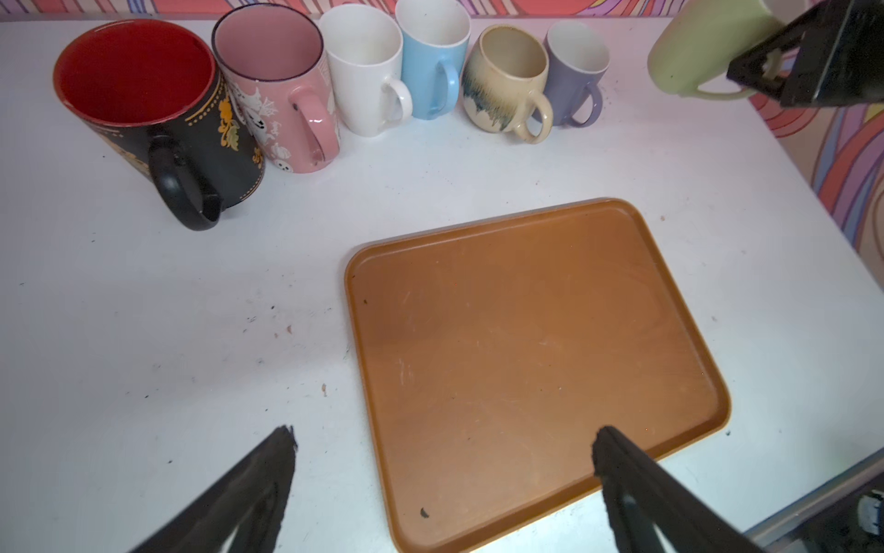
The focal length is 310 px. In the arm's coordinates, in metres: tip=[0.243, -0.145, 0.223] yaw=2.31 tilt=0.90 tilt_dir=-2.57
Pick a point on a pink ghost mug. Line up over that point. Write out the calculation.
Pink ghost mug: at (283, 91)
Going straight down, the gripper lands at: (398, 426)
Gap right in the picture ≈ -0.113 m
Gap up in the picture ≈ 0.235 m
Picture right, in the arm's axes = (cos(yaw), sin(yaw)) = (cos(2.31), sin(2.31)) = (-0.674, 0.739)
Picture up, in the arm's axes = (-sin(yaw), cos(yaw)) = (-0.739, -0.674)
Move = gap right × picture right + gap up × picture up = -0.113 × (-0.674, 0.739) + 0.235 × (-0.739, -0.674) = (-0.098, -0.242) m
Goal = tip + move = (0.243, -0.145) + (-0.098, -0.242) = (0.145, -0.387) m
Distance to move = √((-0.098)² + (-0.242)²) = 0.261 m
Lined up already (within 0.02 m)? 0.261 ≥ 0.02, so no
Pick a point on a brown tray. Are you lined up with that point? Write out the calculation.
Brown tray: at (526, 332)
Going straight down, the gripper lands at: (398, 426)
Gap right in the picture ≈ 0.131 m
Gap up in the picture ≈ 0.083 m
Picture right, in the arm's axes = (cos(yaw), sin(yaw)) = (cos(2.31), sin(2.31)) = (-0.674, 0.739)
Picture up, in the arm's axes = (-sin(yaw), cos(yaw)) = (-0.739, -0.674)
Move = gap right × picture right + gap up × picture up = 0.131 × (-0.674, 0.739) + 0.083 × (-0.739, -0.674) = (-0.150, 0.041) m
Goal = tip + move = (0.243, -0.145) + (-0.150, 0.041) = (0.093, -0.104) m
Distance to move = √((-0.150)² + 0.041²) = 0.156 m
Lined up (within 0.02 m)? 0.156 ≥ 0.02, so no
